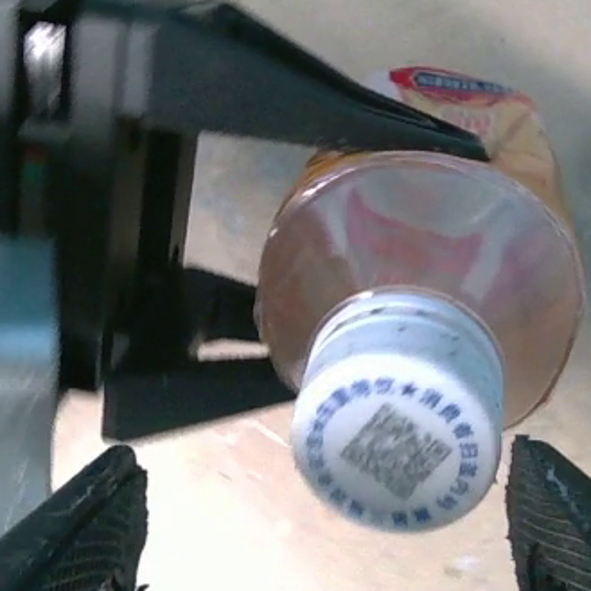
Q: For someone facing the lens head-on, which arm, right or left, would have to reach across their body to touch the amber-liquid bottle at <421, 299>?
A: right
Q: Sweeping your eyes across from the right edge, would the white cap at <397, 419> be seen before or after the midpoint?
A: before
Q: If the items were listed from top to bottom as they appear in the image, would the amber-liquid bottle at <421, 299> come after the white cap at <397, 419>?
A: no
